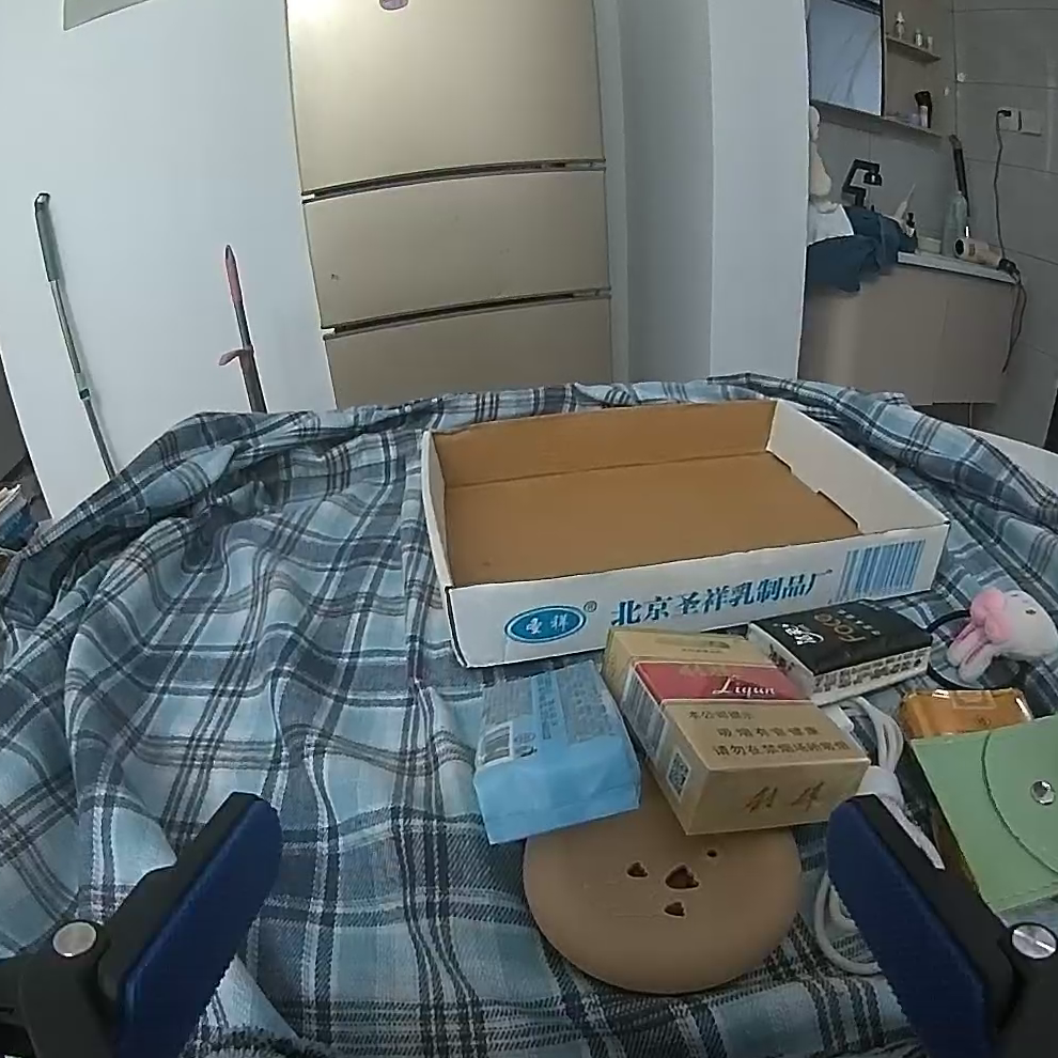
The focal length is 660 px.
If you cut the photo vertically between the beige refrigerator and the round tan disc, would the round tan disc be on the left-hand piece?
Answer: no
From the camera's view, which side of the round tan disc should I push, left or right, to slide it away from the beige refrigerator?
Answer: left
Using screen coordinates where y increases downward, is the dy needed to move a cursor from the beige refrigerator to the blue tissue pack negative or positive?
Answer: positive
